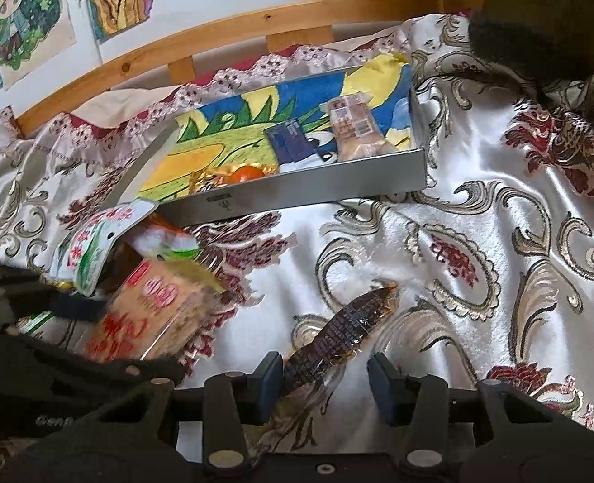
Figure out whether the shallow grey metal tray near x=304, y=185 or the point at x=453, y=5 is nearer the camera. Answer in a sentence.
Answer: Of the point at x=453, y=5 and the shallow grey metal tray near x=304, y=185, the one in front from the camera's view is the shallow grey metal tray near x=304, y=185.
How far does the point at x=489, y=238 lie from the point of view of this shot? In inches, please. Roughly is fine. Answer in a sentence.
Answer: The camera sees the point at x=489, y=238 at a depth of 8 in.
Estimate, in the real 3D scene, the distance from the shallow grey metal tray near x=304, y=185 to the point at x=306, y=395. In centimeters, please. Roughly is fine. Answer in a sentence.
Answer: Between the shallow grey metal tray near x=304, y=185 and the point at x=306, y=395, the distance is 16 cm.
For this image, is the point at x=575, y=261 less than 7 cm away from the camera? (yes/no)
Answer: No.
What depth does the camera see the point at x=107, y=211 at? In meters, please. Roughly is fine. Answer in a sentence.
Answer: Looking through the camera, the point at x=107, y=211 is about 0.27 m away.
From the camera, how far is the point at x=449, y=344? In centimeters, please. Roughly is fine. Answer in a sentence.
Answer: The camera sees the point at x=449, y=344 at a depth of 15 cm.
